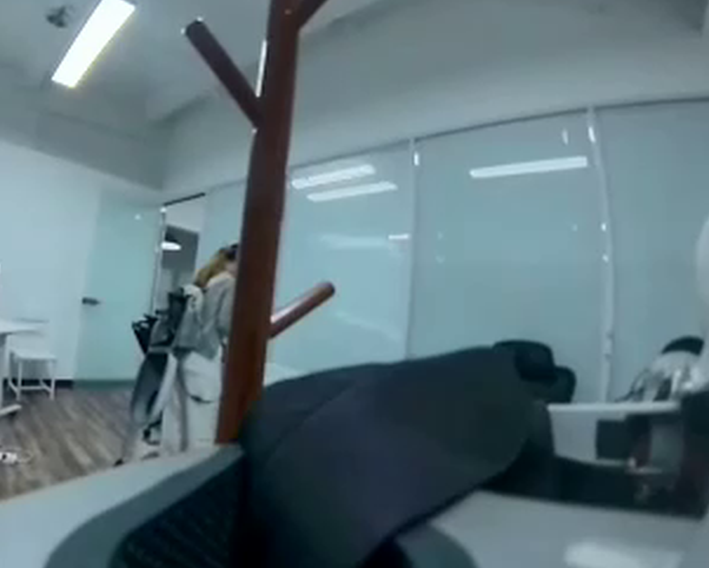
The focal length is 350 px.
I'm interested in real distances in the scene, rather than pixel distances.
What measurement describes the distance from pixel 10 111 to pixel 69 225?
151.2cm

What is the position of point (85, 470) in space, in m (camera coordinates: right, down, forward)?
(-1.686, 1.289, 1.742)

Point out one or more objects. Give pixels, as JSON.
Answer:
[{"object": "cloth", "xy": [354, 486]}]

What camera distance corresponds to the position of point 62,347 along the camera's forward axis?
308.1 cm

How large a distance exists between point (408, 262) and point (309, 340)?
3.213ft

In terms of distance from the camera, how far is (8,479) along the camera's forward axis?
1.277m

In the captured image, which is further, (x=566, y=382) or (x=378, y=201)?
(x=378, y=201)

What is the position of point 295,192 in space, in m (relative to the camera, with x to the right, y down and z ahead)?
(-0.504, -0.830, 3.122)

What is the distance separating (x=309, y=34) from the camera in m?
3.292

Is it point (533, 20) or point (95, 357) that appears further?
point (95, 357)

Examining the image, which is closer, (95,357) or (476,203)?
(476,203)

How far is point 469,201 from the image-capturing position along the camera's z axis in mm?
2399

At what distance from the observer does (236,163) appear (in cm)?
357.6

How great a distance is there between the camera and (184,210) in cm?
418.7

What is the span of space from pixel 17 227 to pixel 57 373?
1.756 m

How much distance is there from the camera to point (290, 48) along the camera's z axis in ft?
0.948

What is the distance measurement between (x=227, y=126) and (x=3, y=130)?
2601mm

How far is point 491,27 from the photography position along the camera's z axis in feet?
8.055
